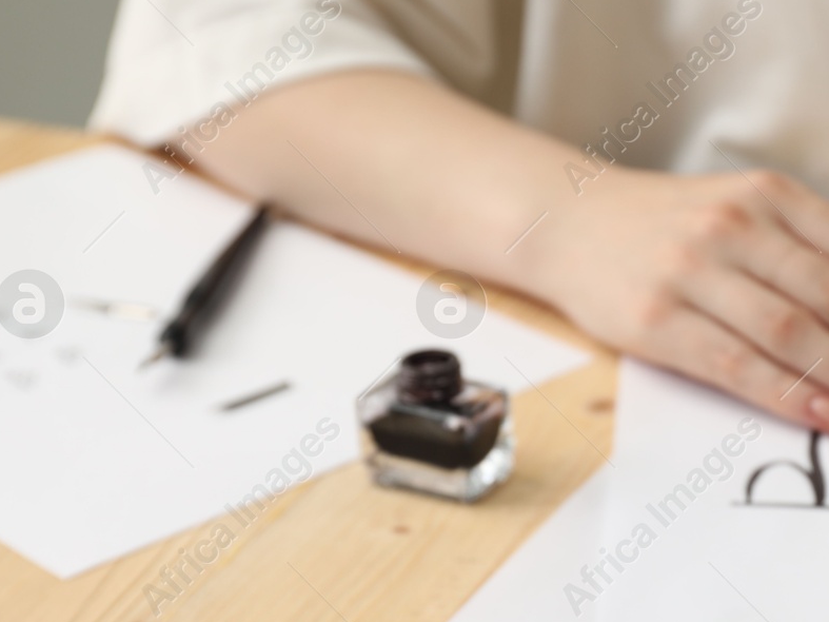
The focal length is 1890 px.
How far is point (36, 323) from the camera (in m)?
0.721
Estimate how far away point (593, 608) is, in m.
0.570
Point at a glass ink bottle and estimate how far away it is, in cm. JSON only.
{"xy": [437, 428], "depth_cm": 60.5}
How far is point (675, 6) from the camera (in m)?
0.835
